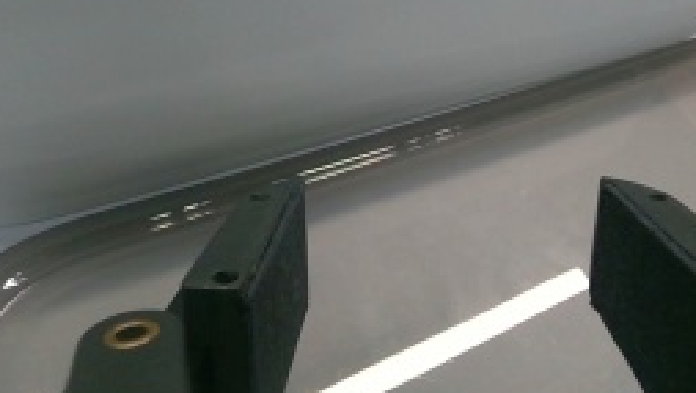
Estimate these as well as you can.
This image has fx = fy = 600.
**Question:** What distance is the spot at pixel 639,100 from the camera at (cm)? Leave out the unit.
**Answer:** 21.0

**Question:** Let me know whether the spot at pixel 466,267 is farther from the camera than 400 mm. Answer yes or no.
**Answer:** no

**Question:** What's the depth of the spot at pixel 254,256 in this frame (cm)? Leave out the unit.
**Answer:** 7.4

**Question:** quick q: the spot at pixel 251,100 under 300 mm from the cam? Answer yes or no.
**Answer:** yes

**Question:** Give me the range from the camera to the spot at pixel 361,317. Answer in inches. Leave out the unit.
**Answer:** 5.7

